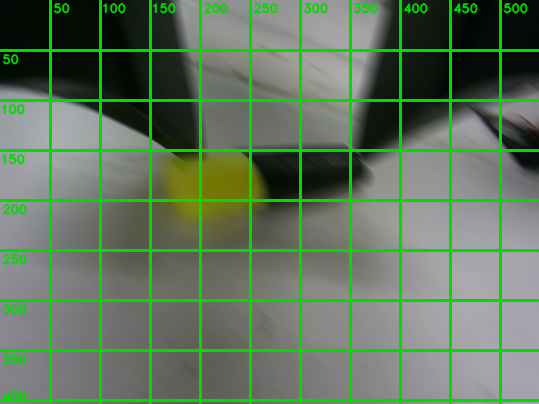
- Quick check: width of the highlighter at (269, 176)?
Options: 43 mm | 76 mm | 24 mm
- 24 mm
